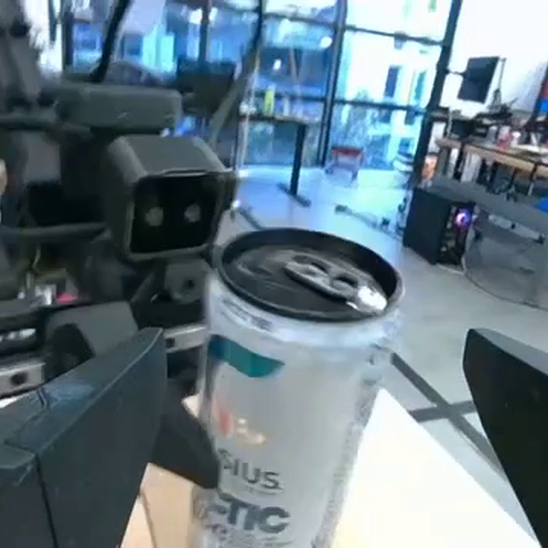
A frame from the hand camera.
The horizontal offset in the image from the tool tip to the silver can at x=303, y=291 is 0.2 inches to the left.
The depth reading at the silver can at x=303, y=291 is 5.3 inches.
